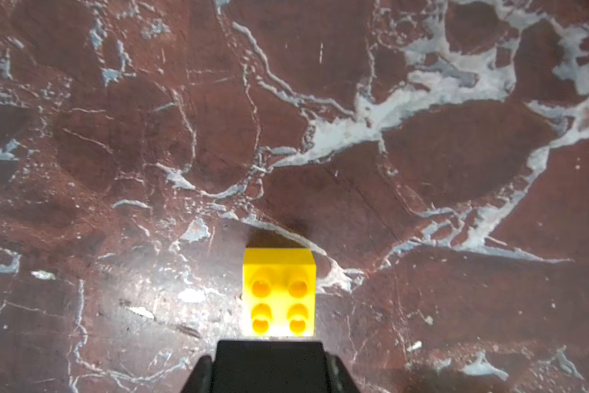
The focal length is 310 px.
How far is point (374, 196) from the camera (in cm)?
14.9
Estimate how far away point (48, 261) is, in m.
0.154
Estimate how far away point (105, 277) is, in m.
0.155
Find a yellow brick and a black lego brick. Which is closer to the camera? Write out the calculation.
Yellow brick: pixel (279, 292), depth ≈ 13.8 cm
Black lego brick: pixel (271, 381), depth ≈ 8.1 cm
Comparison: 8.1 < 13.8
Answer: black lego brick
